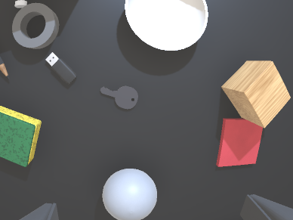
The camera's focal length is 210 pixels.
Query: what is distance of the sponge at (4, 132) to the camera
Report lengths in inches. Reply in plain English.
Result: The camera sees the sponge at (4, 132) at a depth of 8.3in.
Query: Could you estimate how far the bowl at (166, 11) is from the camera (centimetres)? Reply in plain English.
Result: The camera is separated from the bowl at (166, 11) by 23.4cm.
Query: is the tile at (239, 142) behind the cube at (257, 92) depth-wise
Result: yes
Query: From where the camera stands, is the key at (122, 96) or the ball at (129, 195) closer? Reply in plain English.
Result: Depth-wise, of the key at (122, 96) and the ball at (129, 195), the nearer is the ball.
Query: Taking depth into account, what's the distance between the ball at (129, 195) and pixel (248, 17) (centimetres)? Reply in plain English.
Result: The direct distance between the ball at (129, 195) and pixel (248, 17) works out to 27.4cm.
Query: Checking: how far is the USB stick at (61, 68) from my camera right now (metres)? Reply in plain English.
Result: The USB stick at (61, 68) has a depth from the camera of 0.227m.
